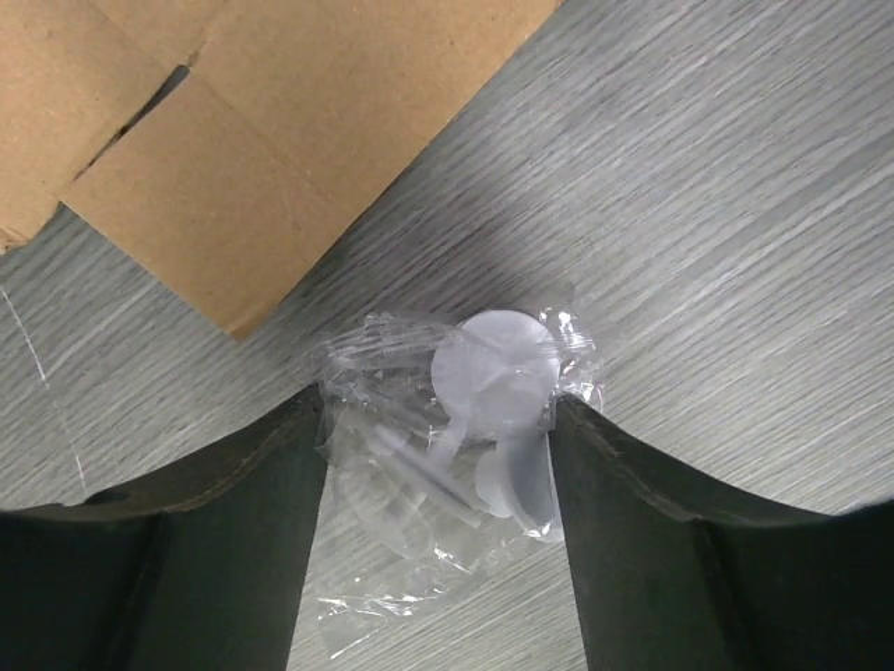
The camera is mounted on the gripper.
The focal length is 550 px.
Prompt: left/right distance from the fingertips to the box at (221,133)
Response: Left by 5 cm.

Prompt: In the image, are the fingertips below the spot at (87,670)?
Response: No.

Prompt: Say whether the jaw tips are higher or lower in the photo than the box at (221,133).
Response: Lower.

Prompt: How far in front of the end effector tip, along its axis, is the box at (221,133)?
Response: 3 cm.

